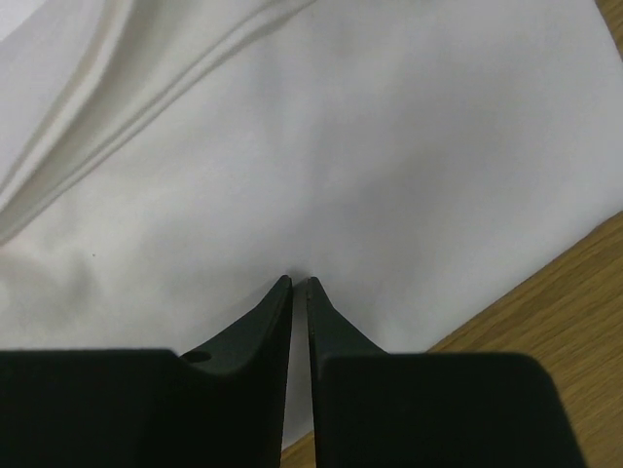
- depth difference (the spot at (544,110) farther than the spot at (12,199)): 1.0 inches
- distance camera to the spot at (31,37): 4.7 inches
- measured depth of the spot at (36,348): 5.4 inches
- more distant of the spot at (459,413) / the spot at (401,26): The spot at (401,26)
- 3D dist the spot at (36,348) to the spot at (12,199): 2.1 inches
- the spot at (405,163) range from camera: 5.8 inches
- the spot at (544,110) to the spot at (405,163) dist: 2.4 inches
